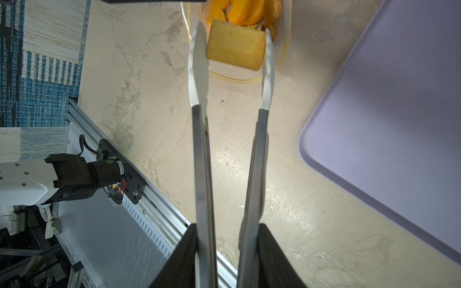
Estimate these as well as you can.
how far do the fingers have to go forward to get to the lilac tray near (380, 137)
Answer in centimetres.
approx. 11.4 centimetres
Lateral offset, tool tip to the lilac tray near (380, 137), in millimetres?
right: 179 millimetres
